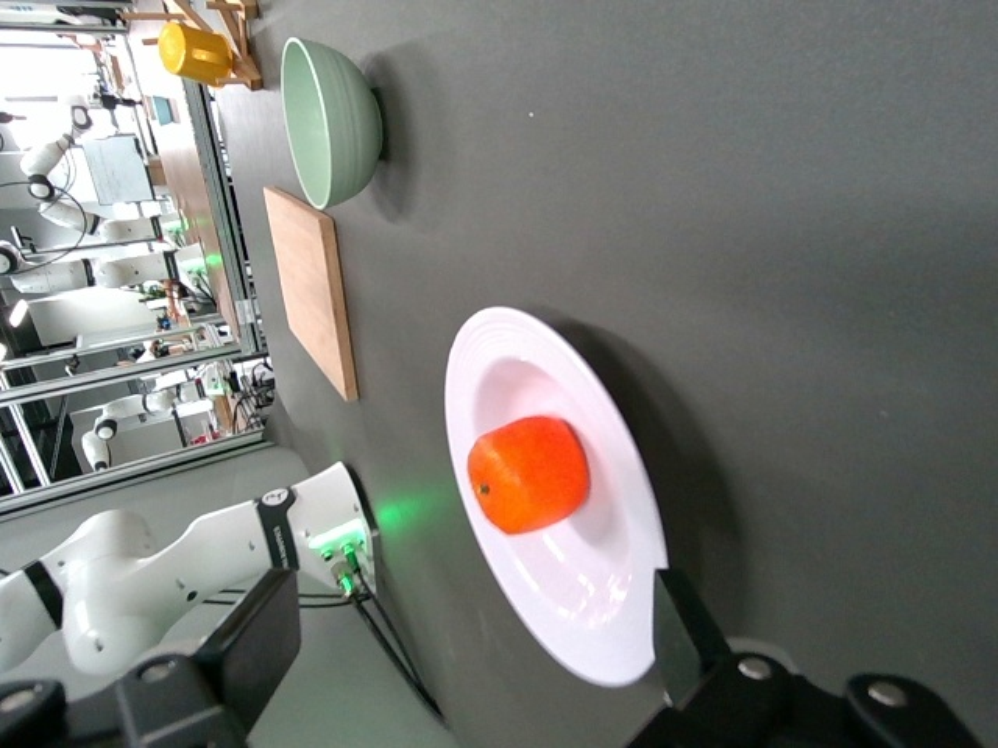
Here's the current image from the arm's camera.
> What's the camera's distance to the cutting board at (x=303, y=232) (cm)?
76.9 cm
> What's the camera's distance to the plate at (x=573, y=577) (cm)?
36.2 cm
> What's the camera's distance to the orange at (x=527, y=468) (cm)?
32.1 cm
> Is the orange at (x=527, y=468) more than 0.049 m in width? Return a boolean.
true
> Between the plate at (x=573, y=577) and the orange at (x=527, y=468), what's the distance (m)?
0.088 m
